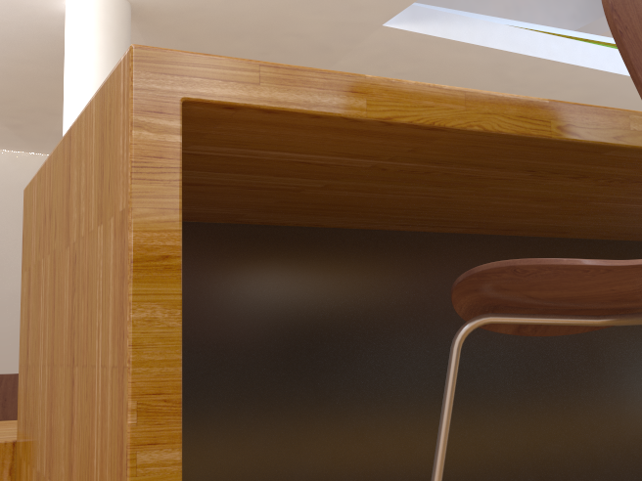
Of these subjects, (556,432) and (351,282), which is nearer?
(351,282)

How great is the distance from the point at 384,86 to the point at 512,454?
1123mm

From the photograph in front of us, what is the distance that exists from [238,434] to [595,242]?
0.94 metres

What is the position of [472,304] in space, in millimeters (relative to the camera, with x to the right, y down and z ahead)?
(172, 73, 990)

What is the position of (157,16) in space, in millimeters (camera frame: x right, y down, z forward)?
(-1150, -1576, 6057)

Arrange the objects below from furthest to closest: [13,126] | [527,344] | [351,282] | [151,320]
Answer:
[13,126], [527,344], [351,282], [151,320]

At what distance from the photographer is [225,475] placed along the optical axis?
5.02 feet

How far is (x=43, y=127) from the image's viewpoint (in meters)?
8.66

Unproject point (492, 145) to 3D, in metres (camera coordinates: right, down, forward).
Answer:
(0.20, -0.11, 1.02)

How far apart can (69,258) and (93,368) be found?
0.65ft

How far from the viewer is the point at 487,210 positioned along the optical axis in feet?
4.99

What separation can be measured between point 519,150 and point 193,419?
2.56 feet

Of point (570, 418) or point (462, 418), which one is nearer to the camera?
point (462, 418)

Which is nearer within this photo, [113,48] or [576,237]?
[576,237]

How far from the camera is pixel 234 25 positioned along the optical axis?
6.30m

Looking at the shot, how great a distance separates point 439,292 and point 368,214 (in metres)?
0.33

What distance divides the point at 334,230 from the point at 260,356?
0.94 ft

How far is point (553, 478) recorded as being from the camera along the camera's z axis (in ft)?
6.03

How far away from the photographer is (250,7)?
237 inches

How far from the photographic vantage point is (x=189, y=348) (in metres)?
1.53

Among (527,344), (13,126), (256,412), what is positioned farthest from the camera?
(13,126)

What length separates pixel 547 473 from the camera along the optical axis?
6.01 ft

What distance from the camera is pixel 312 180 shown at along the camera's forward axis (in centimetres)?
121
